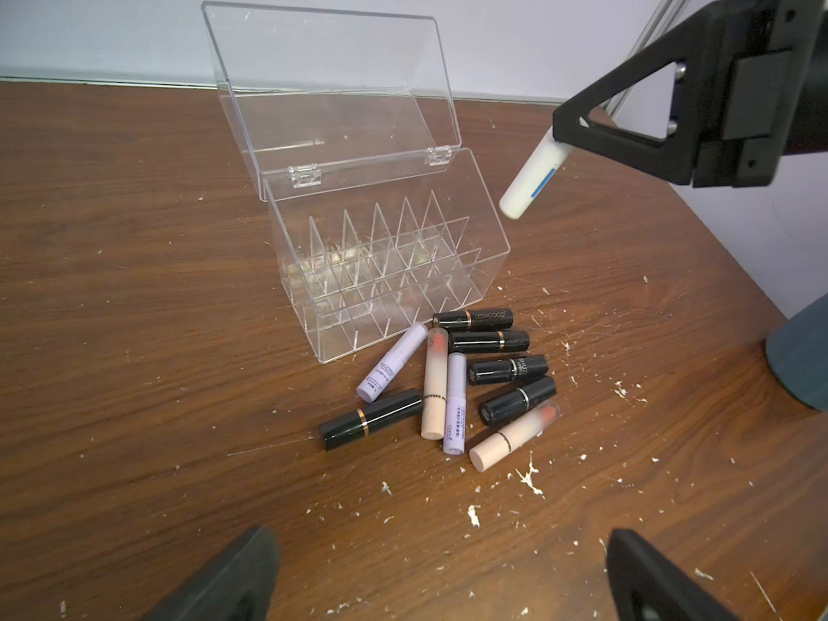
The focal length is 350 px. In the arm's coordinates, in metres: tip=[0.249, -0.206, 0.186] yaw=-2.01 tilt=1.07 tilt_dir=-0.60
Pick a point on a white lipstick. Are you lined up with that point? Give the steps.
White lipstick: at (533, 174)
Going straight down, the gripper lands at: (365, 562)
Gap right in the image ≈ 0.069 m
Gap up in the image ≈ 0.195 m
Image right, in the arm's axes = (cos(yaw), sin(yaw)) = (cos(-2.01), sin(-2.01)) = (-0.425, -0.905)
Image up, in the arm's axes = (-sin(yaw), cos(yaw)) = (0.905, -0.425)
Move = gap right × image right + gap up × image up = 0.069 × (-0.425, -0.905) + 0.195 × (0.905, -0.425) = (0.147, -0.145) m
Goal = tip + move = (0.249, -0.206) + (0.147, -0.145) = (0.396, -0.351) m
Distance to move = √(0.147² + (-0.145)²) = 0.206 m
Lined up (within 0.02 m)? 0.206 ≥ 0.02, so no
